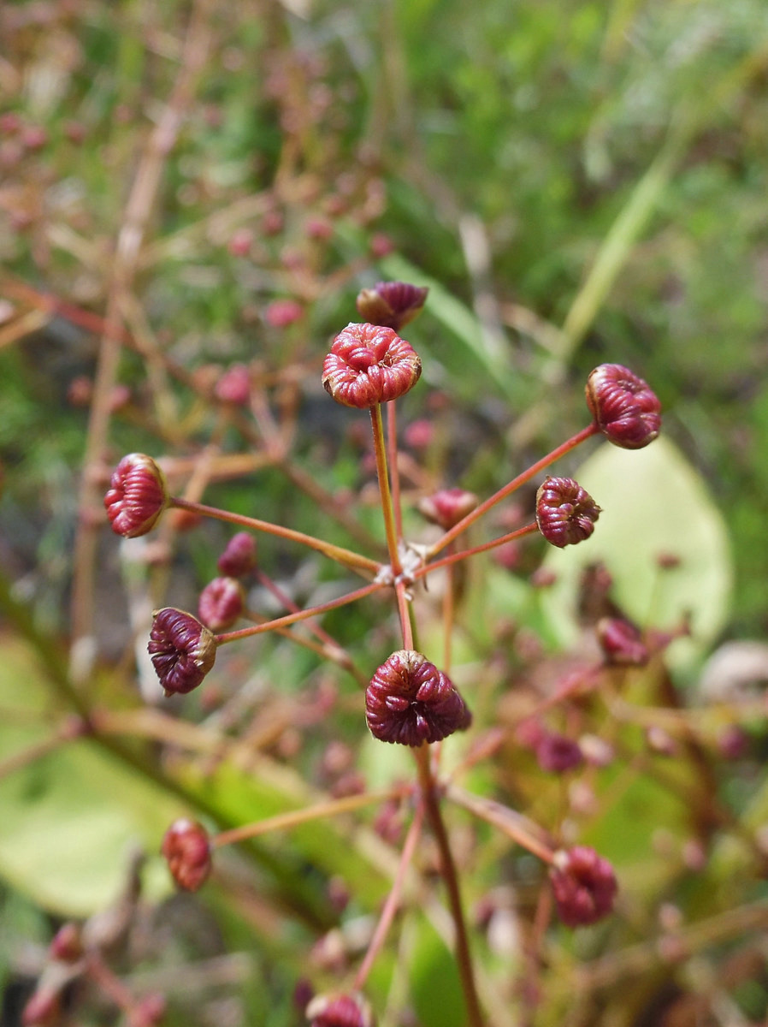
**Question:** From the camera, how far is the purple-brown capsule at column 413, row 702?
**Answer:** roughly 6.5 cm

